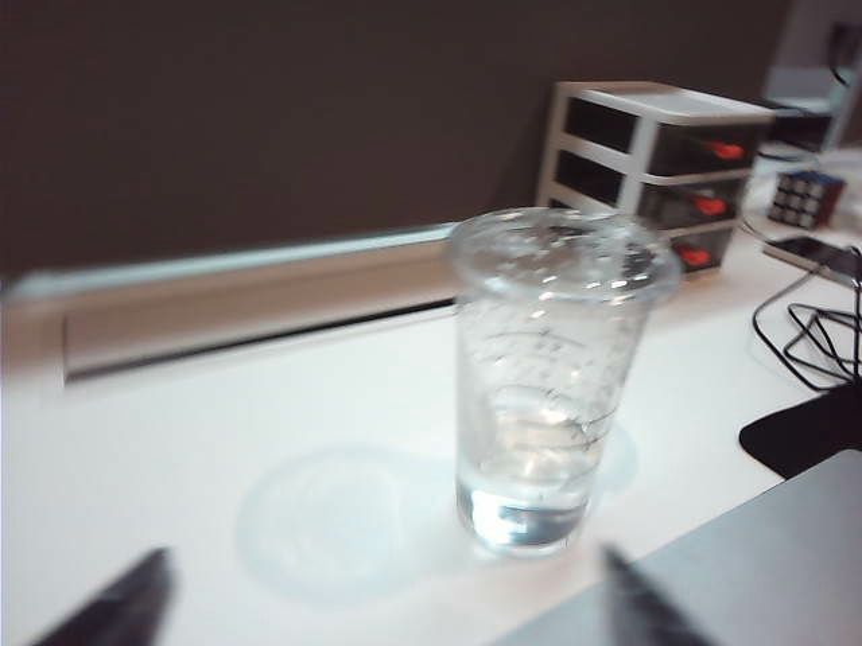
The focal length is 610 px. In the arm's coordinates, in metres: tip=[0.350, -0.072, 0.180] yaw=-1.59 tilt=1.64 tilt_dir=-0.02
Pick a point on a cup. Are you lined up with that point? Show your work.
Cup: pixel (555, 378)
Going straight down, the gripper lands: below the image
Error right in the image ≈ 0.052 m
Error up in the image ≈ 0.136 m
Image right, in the arm's axes = (cos(yaw), sin(yaw)) = (cos(-1.59), sin(-1.59)) = (-0.019, -1.000)
Image up, in the arm's axes = (-sin(yaw), cos(yaw)) = (1.000, -0.019)
Move = error right × image right + error up × image up = 0.052 × (-0.019, -1.000) + 0.136 × (1.000, -0.019) = (0.135, -0.055) m
Goal = tip + move = (0.350, -0.072) + (0.135, -0.055) = (0.485, -0.127) m
Distance to move = √(0.135² + (-0.055)²) = 0.146 m
Lined up (within 0.02 m)? 0.146 ≥ 0.02, so no
